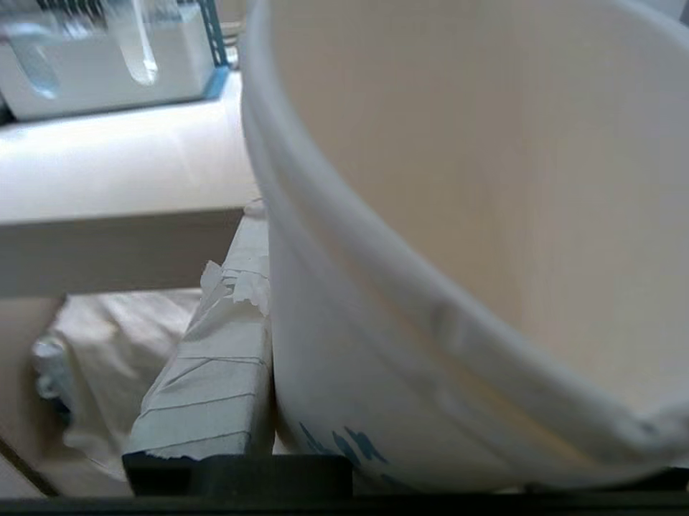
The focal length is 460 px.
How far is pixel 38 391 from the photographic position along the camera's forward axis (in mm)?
772

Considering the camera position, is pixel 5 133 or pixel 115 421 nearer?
pixel 5 133

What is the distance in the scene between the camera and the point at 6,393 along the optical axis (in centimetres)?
70.8

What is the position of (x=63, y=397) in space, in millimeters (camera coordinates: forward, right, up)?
(763, -466, -232)

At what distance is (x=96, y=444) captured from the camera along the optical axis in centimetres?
76.8

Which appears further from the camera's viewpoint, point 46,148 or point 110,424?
point 110,424

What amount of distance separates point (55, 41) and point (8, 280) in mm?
332

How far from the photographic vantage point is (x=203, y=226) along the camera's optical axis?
0.436 m

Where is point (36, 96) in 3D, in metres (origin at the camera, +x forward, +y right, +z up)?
(0.640, -0.428, 0.225)

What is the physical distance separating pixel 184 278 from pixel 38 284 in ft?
0.529

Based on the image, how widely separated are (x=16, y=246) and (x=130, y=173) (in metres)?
0.130

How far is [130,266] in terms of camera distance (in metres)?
0.472

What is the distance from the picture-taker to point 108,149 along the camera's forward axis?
54.9 centimetres

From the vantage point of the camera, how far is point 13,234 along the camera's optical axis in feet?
1.462

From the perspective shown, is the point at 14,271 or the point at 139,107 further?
the point at 139,107

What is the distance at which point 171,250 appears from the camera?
0.456 meters

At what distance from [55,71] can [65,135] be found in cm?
9.7
